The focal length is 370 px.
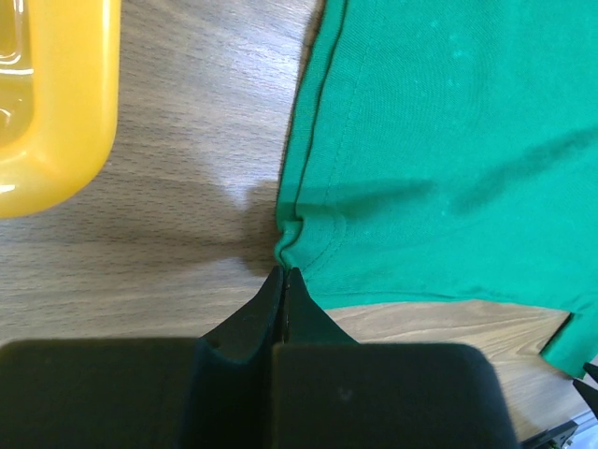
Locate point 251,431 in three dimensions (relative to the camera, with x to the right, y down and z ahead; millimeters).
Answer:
(-9, 36, 64)

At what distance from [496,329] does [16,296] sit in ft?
1.09

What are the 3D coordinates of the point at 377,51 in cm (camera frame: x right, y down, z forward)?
(3.1, -7.2, 14.7)

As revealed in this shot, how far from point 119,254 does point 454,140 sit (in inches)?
6.52

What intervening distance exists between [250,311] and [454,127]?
0.478 ft

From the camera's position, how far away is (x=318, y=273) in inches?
7.15

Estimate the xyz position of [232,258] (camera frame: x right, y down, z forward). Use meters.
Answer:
(-0.030, 0.012, 0.159)

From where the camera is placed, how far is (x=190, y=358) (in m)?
0.04

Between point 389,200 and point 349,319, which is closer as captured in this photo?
point 389,200

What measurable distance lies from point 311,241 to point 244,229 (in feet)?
0.10

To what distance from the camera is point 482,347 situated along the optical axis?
12.44 inches

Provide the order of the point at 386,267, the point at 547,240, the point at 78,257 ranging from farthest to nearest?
the point at 547,240
the point at 386,267
the point at 78,257

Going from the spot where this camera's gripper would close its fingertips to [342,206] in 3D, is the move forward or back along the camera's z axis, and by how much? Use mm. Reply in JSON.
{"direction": "forward", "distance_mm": 23}

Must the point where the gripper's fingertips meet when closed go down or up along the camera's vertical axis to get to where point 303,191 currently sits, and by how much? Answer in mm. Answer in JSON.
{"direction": "up", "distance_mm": 33}

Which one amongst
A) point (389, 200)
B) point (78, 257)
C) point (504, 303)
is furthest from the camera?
point (504, 303)

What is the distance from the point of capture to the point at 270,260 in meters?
0.17

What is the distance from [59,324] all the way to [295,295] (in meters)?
0.09

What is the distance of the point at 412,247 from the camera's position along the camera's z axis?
0.21 metres

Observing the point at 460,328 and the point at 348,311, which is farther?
the point at 460,328

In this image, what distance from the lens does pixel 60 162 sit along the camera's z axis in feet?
0.20

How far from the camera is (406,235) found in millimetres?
195

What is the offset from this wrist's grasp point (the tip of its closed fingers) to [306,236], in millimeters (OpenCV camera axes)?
(8, -13, 14)

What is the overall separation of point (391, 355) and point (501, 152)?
21.3 centimetres

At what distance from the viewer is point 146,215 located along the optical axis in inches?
5.25

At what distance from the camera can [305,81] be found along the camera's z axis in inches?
5.48

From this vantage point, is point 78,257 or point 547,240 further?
point 547,240

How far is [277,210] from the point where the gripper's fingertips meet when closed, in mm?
26
